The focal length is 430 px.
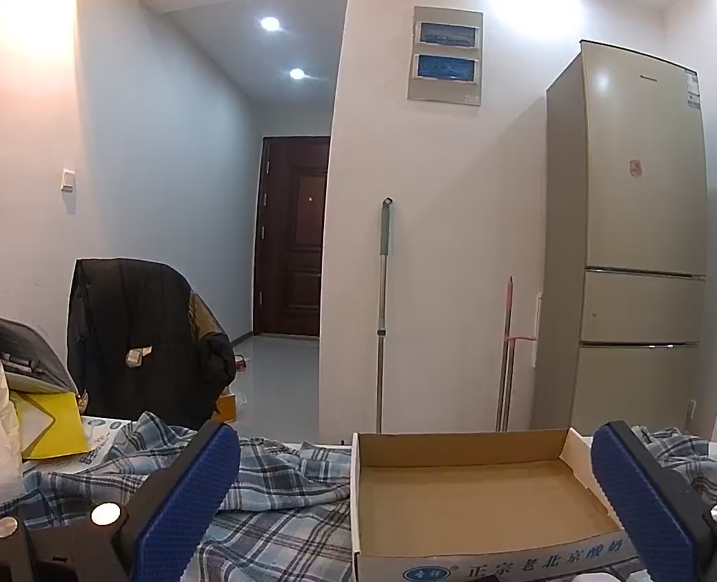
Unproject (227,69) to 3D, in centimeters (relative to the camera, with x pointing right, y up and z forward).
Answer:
(-117.8, 187.9, 315.5)

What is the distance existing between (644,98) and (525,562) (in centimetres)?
151.5

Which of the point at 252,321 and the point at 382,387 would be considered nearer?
the point at 382,387

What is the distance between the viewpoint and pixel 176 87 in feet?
8.228

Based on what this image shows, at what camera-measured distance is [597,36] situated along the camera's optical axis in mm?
1558

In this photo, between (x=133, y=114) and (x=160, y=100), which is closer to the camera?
(x=133, y=114)

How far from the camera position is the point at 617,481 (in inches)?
3.22

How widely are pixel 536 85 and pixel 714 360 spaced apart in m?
1.455

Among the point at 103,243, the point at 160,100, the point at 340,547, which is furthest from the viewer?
the point at 160,100

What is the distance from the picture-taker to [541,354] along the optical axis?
5.369 ft

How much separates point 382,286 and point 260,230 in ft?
10.028

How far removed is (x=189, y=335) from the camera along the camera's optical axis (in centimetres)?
141.6

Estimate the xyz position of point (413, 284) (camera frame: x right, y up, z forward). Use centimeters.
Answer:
(22.7, 2.6, 174.7)

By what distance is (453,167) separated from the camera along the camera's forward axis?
5.582ft

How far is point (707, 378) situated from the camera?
1.318m

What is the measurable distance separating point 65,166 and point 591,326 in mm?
2306

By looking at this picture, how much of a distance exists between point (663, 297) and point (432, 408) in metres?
1.055

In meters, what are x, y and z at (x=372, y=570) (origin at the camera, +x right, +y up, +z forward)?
(0.003, -0.181, 0.232)

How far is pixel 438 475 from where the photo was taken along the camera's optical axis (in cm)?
39.5

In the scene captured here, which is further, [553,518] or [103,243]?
[103,243]

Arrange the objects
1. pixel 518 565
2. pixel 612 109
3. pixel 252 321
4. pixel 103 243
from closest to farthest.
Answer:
1. pixel 518 565
2. pixel 612 109
3. pixel 103 243
4. pixel 252 321

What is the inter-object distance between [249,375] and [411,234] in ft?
6.431

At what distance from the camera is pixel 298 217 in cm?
441.6
